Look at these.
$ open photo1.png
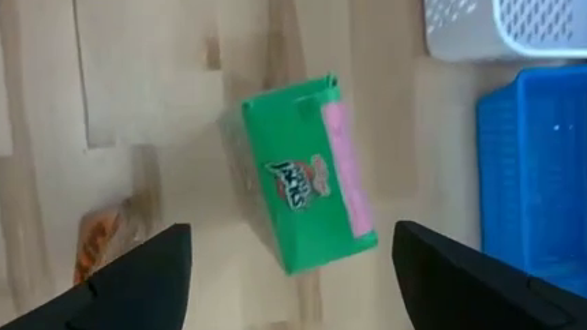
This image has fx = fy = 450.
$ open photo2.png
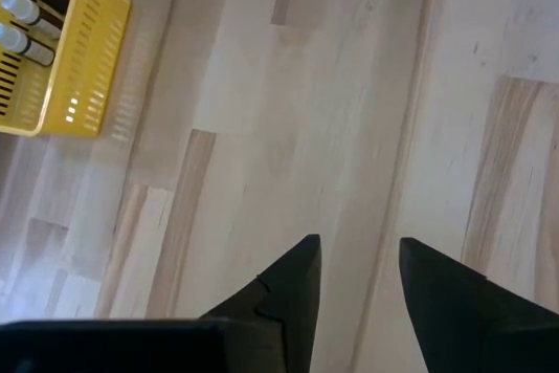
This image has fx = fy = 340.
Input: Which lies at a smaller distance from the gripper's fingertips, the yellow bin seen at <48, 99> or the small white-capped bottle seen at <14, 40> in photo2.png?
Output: yellow bin
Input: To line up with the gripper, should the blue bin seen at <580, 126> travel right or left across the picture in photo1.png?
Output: left
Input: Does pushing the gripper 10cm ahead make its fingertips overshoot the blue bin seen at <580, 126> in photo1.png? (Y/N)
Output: N
